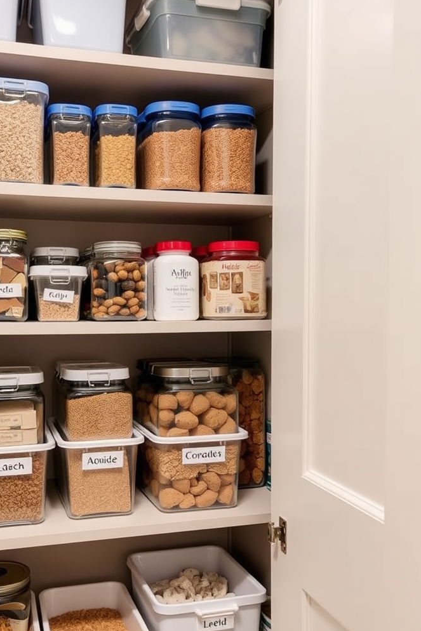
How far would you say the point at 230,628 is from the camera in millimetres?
1512

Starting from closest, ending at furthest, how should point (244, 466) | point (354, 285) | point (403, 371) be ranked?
point (403, 371) → point (354, 285) → point (244, 466)

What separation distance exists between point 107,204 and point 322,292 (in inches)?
21.7

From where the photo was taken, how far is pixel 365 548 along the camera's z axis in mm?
1048

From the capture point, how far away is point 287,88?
1407 millimetres

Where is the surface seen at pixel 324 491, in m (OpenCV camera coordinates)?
(0.20, 0.30, 1.19)

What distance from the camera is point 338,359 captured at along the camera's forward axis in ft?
3.85

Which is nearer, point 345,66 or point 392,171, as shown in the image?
point 392,171

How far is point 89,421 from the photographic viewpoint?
58.4 inches

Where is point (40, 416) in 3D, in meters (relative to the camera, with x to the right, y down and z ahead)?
(-0.36, 0.22, 1.46)

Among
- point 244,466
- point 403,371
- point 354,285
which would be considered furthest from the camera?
point 244,466

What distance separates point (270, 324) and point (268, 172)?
1.19 ft

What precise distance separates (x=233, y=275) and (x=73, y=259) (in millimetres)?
353

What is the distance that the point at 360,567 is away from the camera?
3.48ft

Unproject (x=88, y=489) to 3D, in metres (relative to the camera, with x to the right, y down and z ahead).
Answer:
(-0.26, 0.38, 1.47)

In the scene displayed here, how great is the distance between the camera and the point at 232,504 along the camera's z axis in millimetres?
1568

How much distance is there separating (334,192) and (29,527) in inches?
35.5

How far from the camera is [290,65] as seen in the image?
1394mm

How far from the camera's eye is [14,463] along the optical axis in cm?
140

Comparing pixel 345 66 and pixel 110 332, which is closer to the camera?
pixel 345 66

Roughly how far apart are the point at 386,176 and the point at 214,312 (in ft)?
1.97

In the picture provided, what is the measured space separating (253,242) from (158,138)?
31 cm
